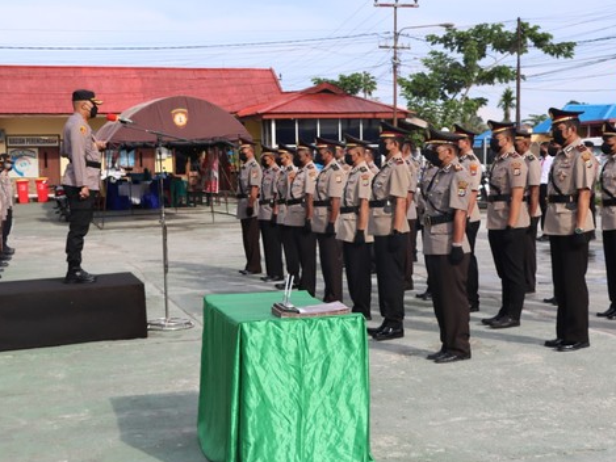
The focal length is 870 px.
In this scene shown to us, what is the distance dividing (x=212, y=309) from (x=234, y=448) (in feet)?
2.77

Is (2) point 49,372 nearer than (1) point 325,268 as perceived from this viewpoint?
Yes

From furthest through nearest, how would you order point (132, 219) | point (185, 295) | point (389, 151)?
1. point (132, 219)
2. point (185, 295)
3. point (389, 151)

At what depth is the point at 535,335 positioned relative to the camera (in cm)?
780

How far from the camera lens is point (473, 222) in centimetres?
916

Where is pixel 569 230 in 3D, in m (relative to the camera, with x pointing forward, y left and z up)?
(7.37, -2.23, 0.01)

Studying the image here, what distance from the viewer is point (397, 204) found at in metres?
7.79

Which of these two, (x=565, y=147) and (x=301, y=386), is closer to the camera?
(x=301, y=386)

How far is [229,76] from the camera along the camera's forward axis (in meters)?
39.1

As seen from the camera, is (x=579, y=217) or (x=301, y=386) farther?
(x=579, y=217)

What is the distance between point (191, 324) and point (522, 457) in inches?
179

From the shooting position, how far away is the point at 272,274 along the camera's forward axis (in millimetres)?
11727

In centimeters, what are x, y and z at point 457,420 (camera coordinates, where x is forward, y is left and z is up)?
(522, -90, -114)

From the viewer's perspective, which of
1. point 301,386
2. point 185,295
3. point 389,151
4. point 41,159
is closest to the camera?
point 301,386

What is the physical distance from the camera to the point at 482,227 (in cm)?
1969

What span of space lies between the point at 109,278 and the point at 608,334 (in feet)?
15.2

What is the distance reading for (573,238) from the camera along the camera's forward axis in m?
7.33

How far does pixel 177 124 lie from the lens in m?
22.2

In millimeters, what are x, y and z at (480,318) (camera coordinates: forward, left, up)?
(8745, -1740, -883)

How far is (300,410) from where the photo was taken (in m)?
4.22

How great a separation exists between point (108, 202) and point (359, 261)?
19.2m

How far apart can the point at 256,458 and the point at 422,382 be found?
2.29 m

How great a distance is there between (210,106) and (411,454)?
18911mm
